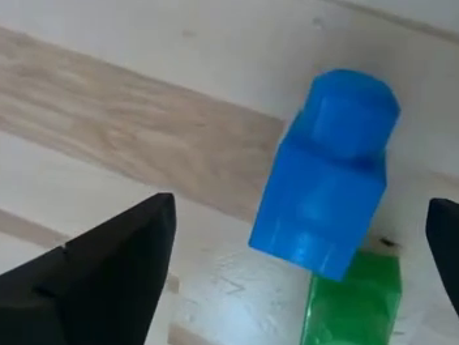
> How far must the end effector move forward until its tips are level with the small blue brick at x=321, y=180?
Approximately 1.1 centimetres.
> How far is the small blue brick at x=321, y=180 displaced sideways from the gripper fingers?
Close to 0.6 centimetres to the right.
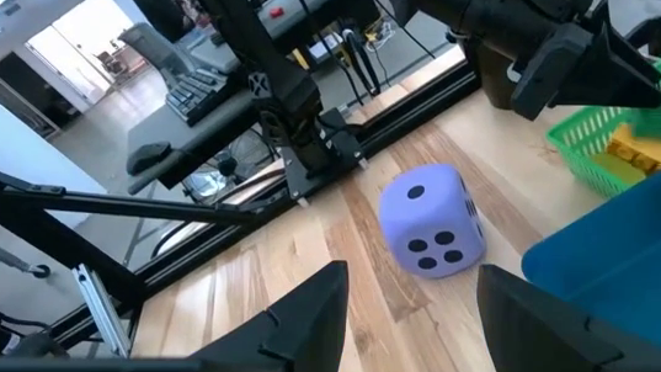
> How far must the end effector move forward until its tips are level with the purple die?
Approximately 21.7 centimetres.
> How far is the purple die displaced sideways from the gripper fingers?
Close to 3.9 centimetres to the right.
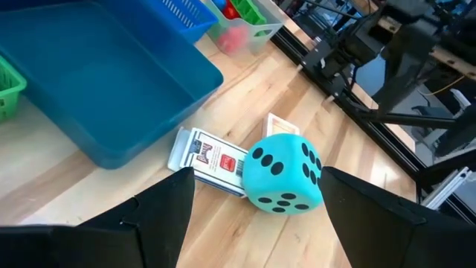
> How far must the end effector move forward until its tips are level with the cyan die?
Approximately 14.4 centimetres.
> How far is the cyan die displaced sideways from the gripper fingers?
Close to 3.8 centimetres to the right.
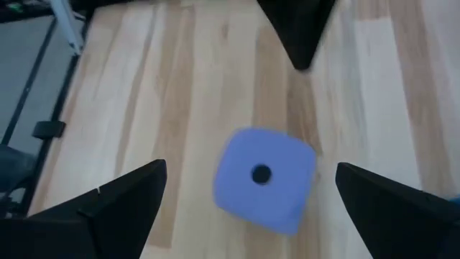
> How far must the end effector move forward until its tips are level with the die?
Approximately 6.9 centimetres.
> How far is the die displaced sideways from the gripper fingers?
Close to 1.8 centimetres to the right.
